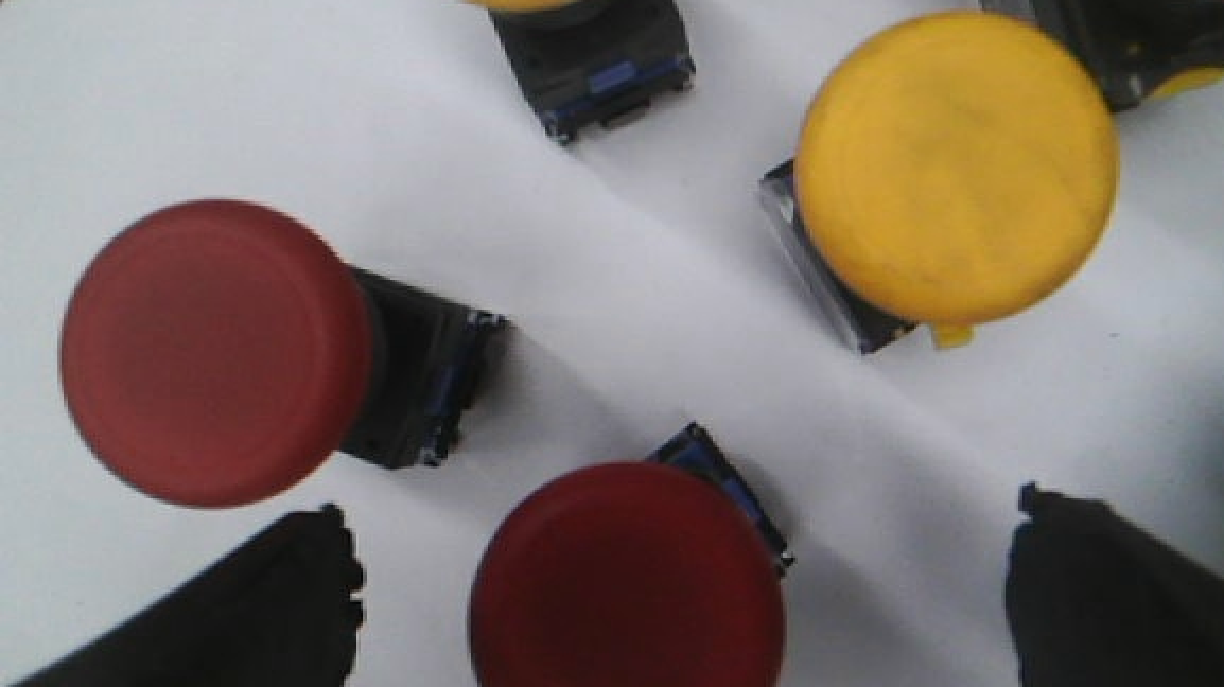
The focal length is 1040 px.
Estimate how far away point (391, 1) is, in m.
0.21
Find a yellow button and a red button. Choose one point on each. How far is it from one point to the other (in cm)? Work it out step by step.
Yellow button: at (959, 143), depth ≈ 12.4 cm
Red button: at (624, 624), depth ≈ 12.4 cm
Gap across the image ≈ 7.0 cm
Depth gap = 12.4 - 12.4 = 0.0 cm
Total distance = √(gap across the image² + depth gap²) = √(7.0² + 0.0²) = 7.0 cm
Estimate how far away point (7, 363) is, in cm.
20.6
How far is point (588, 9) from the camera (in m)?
0.15
